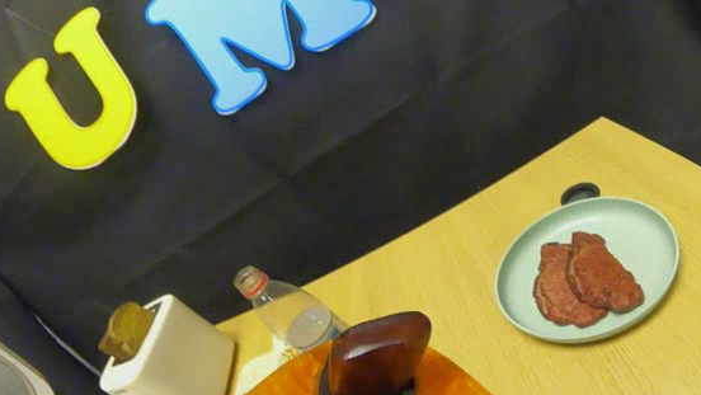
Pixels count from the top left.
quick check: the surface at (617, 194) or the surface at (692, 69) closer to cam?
The surface at (617, 194).
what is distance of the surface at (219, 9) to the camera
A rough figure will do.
Approximately 24 inches.
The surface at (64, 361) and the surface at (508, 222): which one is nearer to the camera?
The surface at (508, 222).
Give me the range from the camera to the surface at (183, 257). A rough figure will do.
Approximately 31 inches.
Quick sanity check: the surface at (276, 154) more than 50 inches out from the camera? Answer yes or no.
No.
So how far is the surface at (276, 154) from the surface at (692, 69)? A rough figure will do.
Approximately 32 inches.
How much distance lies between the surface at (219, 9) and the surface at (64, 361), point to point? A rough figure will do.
Approximately 43 inches.
